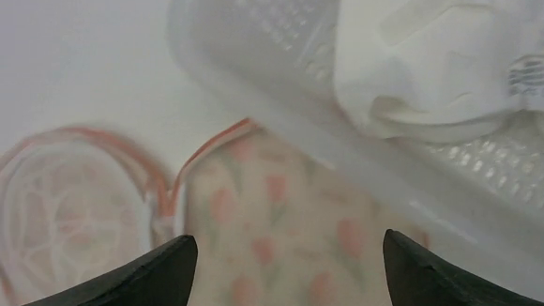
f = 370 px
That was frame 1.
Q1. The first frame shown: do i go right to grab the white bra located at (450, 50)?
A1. yes

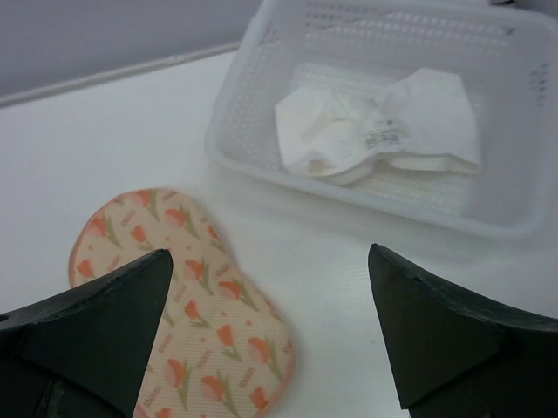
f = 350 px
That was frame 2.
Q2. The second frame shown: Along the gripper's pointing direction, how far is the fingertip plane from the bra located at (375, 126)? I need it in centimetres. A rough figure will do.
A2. 25 cm

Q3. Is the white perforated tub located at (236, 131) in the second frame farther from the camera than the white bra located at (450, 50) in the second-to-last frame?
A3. yes

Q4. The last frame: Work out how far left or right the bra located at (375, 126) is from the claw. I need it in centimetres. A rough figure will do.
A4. right 12 cm

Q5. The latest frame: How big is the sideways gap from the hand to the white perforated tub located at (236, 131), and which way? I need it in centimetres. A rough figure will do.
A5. left 5 cm

